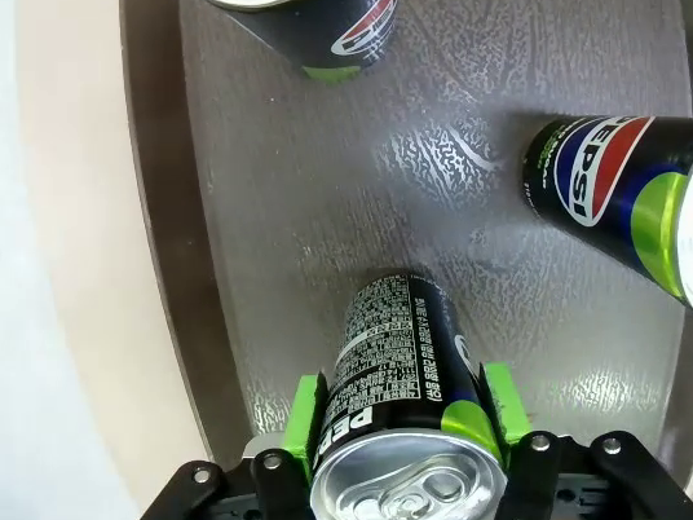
**Question:** the brown tray near x=471, y=131 further than 47 cm from cam
Write 1 for yes and 0 for no.
**Answer:** 0

**Question:** the gripped Pepsi can near x=393, y=339 further than 20 cm from cam
Write 1 for yes and 0 for no.
**Answer:** 0

**Question:** the spot at x=480, y=280 further than 45 cm from cam
Write 1 for yes and 0 for no.
**Answer:** 0

**Question:** the spot at x=563, y=423 further than 34 cm from cam
Write 1 for yes and 0 for no.
**Answer:** 0

**Question:** the spot at x=486, y=408 further than 27 cm from cam
Write 1 for yes and 0 for no.
**Answer:** 0

**Question:** the spot at x=411, y=280 further than 30 cm from cam
Write 1 for yes and 0 for no.
**Answer:** 0

**Question:** The spot at x=111, y=312 closer than the spot at x=568, y=5? Write 1 for yes and 0 for no.
**Answer:** 0

